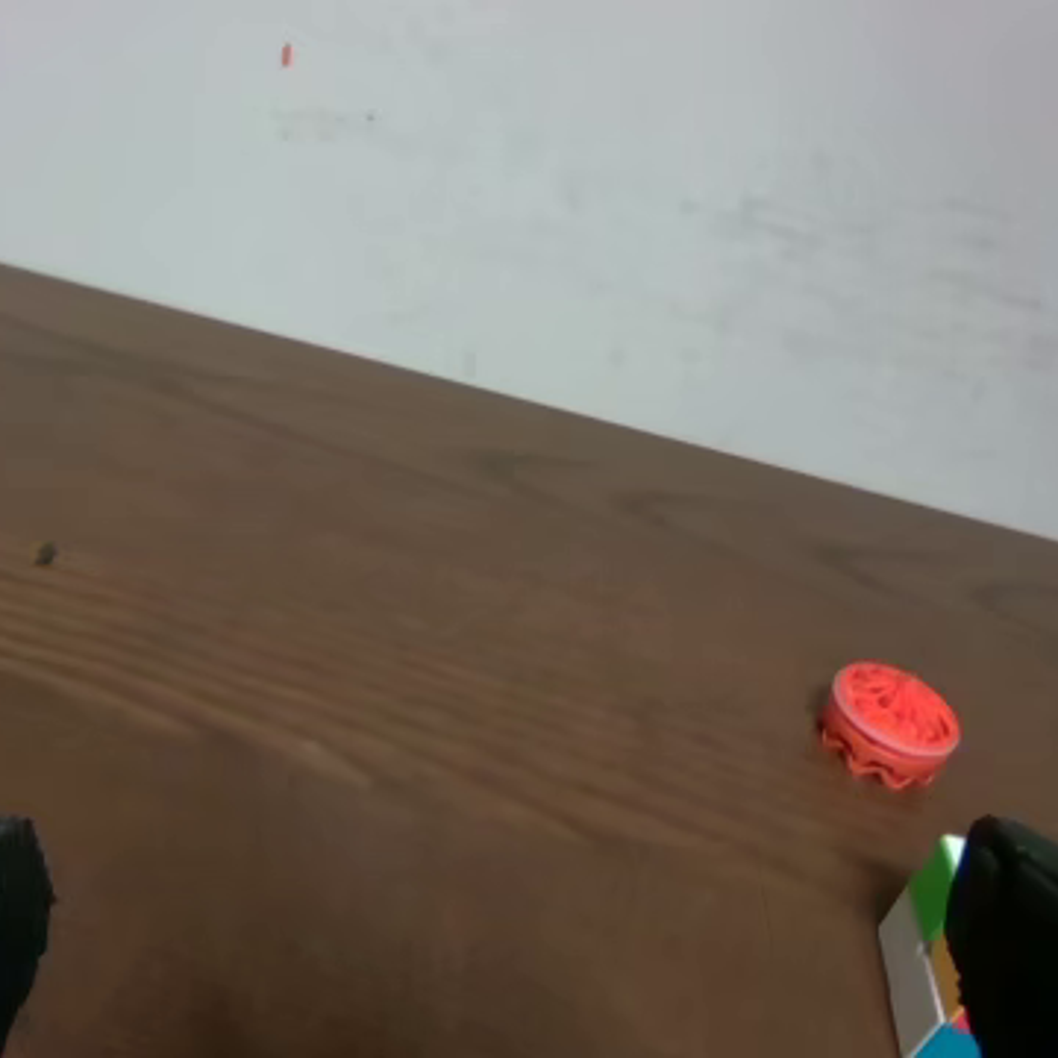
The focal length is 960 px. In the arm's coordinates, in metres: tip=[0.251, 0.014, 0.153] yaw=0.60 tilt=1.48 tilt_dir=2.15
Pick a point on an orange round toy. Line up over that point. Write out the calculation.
Orange round toy: pixel (891, 724)
Spot straight below the gripper: below the picture
Error right in the picture ≈ 0.199 m
Error up in the picture ≈ 0.219 m
Picture right, in the arm's axes = (cos(yaw), sin(yaw)) = (cos(0.60), sin(0.60)) = (0.825, 0.565)
Picture up, in the arm's axes = (-sin(yaw), cos(yaw)) = (-0.565, 0.825)
Move = error right × picture right + error up × picture up = 0.199 × (0.825, 0.565) + 0.219 × (-0.565, 0.825) = (0.040, 0.293) m
Target = tip + move = (0.251, 0.014) + (0.040, 0.293) = (0.291, 0.307) m
Length of the move = √(0.040² + 0.293²) = 0.296 m
Lined up before moving (within 0.02 m)? 0.296 ≥ 0.02, so no
